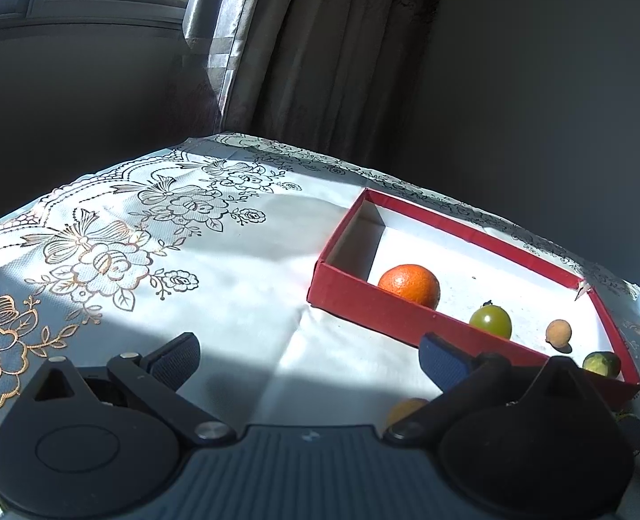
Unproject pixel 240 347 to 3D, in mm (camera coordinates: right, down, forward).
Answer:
(-44, 49, 177)

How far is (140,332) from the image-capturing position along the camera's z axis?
0.162m

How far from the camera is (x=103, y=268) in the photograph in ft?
0.633

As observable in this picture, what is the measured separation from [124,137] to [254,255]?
1.879ft

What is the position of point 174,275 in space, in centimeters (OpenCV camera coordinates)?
(-9.9, 1.1, 21.1)

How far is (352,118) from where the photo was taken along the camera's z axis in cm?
89.5

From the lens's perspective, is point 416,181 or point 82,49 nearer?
point 82,49

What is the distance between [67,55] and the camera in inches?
16.25

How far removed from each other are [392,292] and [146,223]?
8.05 inches

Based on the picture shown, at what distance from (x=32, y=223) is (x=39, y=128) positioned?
441 millimetres

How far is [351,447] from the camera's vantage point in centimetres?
5.6

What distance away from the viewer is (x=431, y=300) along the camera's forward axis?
0.663 feet

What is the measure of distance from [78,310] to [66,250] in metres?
0.069

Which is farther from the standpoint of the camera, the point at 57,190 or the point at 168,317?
the point at 57,190

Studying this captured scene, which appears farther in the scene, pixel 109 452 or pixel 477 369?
pixel 477 369

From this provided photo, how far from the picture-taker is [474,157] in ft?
3.745

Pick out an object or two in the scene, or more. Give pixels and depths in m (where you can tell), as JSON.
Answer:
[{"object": "red box", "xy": [400, 317], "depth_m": 0.204}, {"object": "green fruit", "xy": [601, 362]}, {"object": "small orange fruit", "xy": [403, 411]}, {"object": "small tan fruit", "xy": [559, 332], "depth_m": 0.242}, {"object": "green tomato", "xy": [490, 321], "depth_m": 0.210}]

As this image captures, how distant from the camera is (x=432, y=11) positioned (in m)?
0.968
